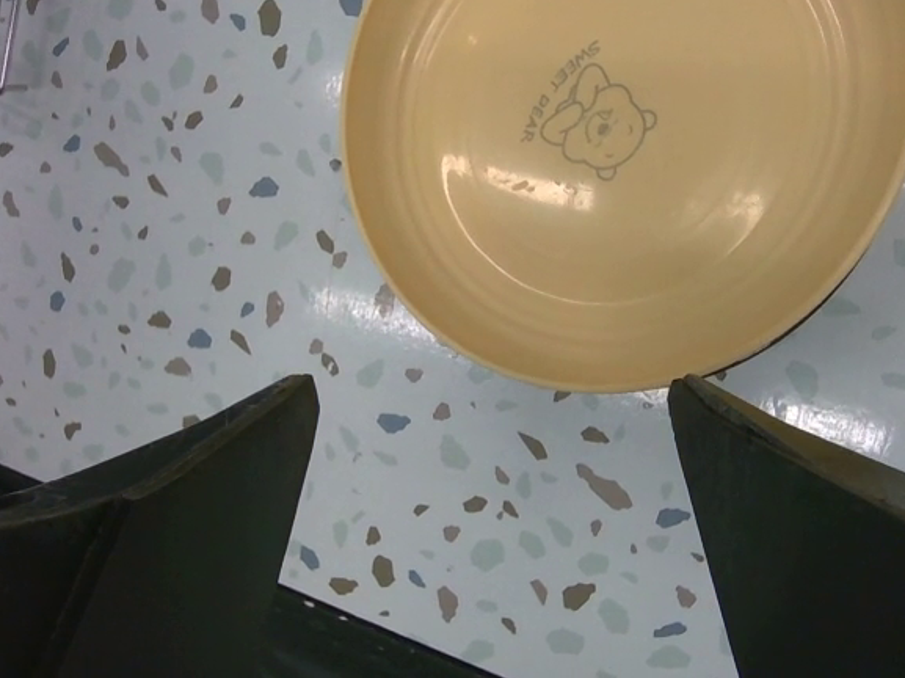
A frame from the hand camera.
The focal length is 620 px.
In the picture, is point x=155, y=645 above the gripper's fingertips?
no

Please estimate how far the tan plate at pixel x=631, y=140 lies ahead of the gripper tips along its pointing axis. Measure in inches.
4.4 inches

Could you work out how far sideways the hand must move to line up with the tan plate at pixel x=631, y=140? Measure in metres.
right by 0.051 metres

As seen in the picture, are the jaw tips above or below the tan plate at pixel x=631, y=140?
below

